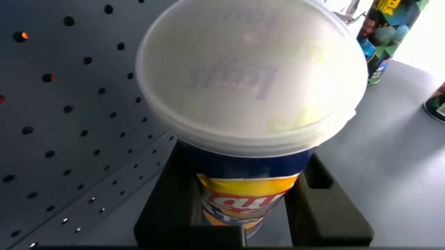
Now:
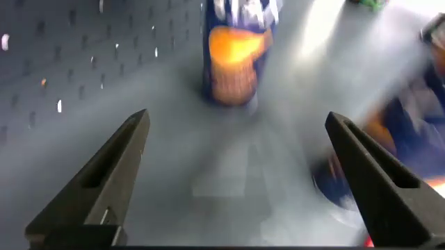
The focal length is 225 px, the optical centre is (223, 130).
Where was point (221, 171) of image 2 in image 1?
out of view
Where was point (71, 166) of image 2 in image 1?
out of view
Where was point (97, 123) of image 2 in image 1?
out of view
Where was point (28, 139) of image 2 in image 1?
out of view
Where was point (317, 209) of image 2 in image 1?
out of view
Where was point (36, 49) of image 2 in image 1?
[22, 214]
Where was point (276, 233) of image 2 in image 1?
out of view
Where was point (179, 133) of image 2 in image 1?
out of view
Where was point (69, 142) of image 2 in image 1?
out of view
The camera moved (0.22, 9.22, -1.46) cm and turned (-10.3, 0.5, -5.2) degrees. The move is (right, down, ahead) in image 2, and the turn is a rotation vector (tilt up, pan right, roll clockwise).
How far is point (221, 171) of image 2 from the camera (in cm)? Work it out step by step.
In image 1: out of view, so can't triangulate
Depth by eye ≈ 20.7 cm
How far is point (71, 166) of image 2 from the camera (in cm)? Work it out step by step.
In image 1: out of view, so can't triangulate
Depth by eye ≈ 20.3 cm
